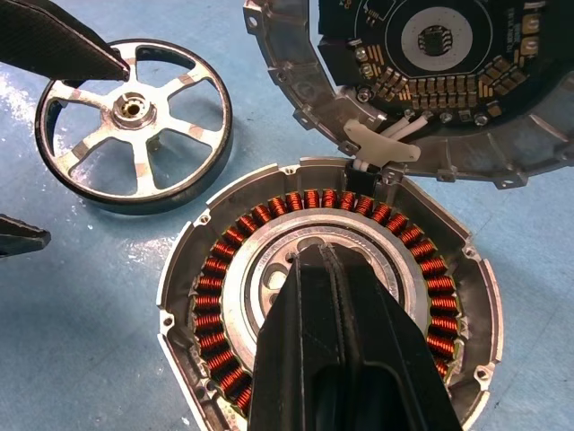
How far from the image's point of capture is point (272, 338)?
0.216 ft

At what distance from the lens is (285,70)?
103mm

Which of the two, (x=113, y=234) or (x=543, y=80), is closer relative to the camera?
(x=543, y=80)

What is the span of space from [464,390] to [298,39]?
0.349ft

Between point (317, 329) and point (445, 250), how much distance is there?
7.1 cm

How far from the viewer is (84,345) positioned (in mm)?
133

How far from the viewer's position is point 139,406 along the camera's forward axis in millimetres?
120

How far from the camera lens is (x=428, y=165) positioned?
11.2 centimetres

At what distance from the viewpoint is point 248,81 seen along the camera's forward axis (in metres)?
0.212

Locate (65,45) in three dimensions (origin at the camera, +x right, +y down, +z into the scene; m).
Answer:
(-0.076, -0.060, 0.122)

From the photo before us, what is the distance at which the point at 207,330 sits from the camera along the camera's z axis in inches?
4.21

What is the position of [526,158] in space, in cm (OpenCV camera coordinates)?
(6.3, -1.5, 9.1)

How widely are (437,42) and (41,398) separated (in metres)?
0.166

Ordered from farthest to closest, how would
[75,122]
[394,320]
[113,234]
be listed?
[75,122]
[113,234]
[394,320]

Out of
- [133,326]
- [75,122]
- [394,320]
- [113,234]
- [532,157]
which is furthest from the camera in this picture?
[75,122]

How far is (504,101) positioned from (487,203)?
3.11 inches

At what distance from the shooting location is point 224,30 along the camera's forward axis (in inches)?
9.54

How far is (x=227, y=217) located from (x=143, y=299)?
55mm

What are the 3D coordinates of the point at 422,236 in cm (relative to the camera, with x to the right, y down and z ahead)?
(4.6, 0.7, 11.8)

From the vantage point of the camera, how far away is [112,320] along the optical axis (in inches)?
5.40

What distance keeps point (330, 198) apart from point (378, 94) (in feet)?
0.125

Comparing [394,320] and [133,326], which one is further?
[133,326]
